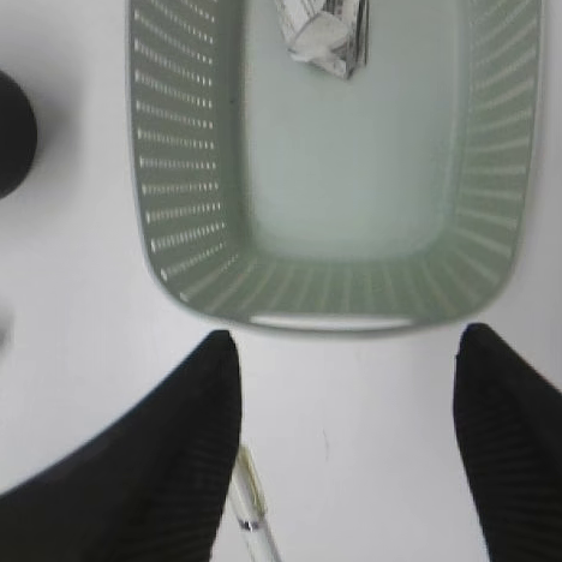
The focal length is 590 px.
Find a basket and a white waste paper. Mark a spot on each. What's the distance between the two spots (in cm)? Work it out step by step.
Basket: pixel (309, 201), depth ≈ 30.8 cm
White waste paper: pixel (324, 18), depth ≈ 27.6 cm
Offset across the image ≈ 8.3 cm
Depth offset = 30.8 - 27.6 = 3.2 cm
Distance = sqrt(offset across the image^2 + depth offset^2) = sqrt(8.3^2 + 3.2^2) = 8.9 cm
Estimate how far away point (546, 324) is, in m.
0.314
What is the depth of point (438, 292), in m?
0.271
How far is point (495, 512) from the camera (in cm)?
9.7
